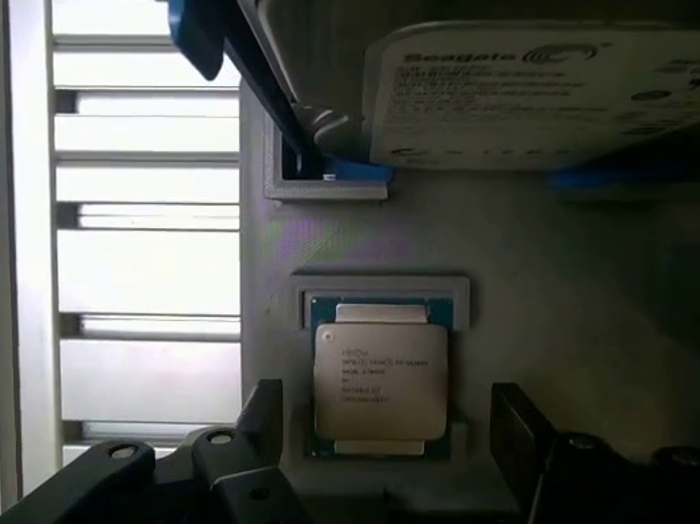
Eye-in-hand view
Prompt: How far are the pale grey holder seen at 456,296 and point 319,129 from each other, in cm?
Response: 8.0 cm

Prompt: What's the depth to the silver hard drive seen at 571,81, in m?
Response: 0.070 m

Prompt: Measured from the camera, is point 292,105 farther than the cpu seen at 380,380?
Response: no

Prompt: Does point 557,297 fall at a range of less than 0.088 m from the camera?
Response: no

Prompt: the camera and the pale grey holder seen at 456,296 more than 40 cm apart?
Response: no

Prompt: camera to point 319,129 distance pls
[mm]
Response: 108 mm

